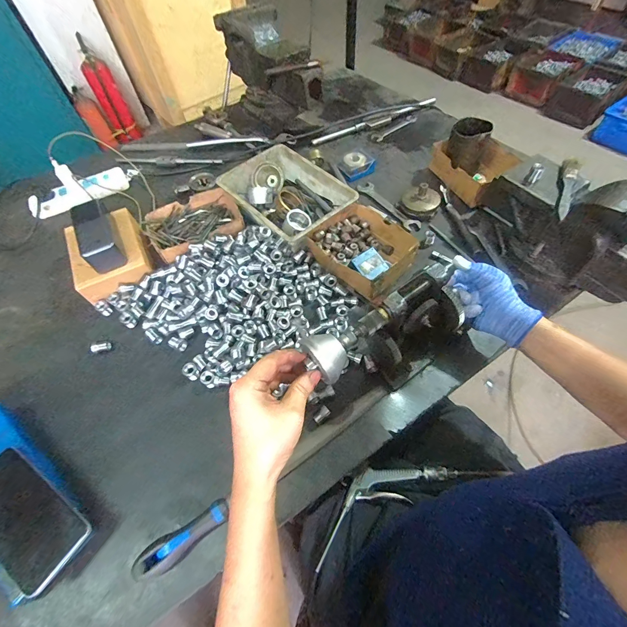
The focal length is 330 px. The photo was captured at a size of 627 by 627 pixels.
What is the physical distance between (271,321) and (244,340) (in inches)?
2.12

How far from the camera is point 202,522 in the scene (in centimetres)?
38.4

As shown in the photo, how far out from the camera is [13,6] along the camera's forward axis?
144.7cm

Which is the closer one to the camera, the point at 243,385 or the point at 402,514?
the point at 243,385

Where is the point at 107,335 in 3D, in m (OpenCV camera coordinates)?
(-0.353, 0.038, 0.558)

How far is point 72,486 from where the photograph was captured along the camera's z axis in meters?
0.408

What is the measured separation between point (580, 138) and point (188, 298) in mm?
2388

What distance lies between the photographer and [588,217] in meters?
0.468

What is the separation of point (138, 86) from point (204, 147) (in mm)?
1556

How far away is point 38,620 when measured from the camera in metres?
0.360

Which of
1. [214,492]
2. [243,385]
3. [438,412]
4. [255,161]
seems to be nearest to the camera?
[243,385]

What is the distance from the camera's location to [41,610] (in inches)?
14.26

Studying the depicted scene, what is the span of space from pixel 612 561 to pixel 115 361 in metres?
0.601

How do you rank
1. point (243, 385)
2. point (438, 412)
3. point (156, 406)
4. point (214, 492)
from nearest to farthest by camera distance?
point (243, 385) < point (214, 492) < point (156, 406) < point (438, 412)

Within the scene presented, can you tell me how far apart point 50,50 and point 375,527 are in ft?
7.809

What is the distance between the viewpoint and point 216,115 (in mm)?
889

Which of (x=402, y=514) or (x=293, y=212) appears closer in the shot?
(x=402, y=514)

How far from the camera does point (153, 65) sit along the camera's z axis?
1.666 m

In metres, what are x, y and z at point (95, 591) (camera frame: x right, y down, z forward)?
(-0.244, 0.311, 0.366)

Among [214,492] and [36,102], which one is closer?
[214,492]

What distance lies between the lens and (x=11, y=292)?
628 mm

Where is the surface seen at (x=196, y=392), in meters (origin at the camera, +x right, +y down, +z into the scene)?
(-0.176, 0.119, 0.489)

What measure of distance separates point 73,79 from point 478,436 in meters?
2.389
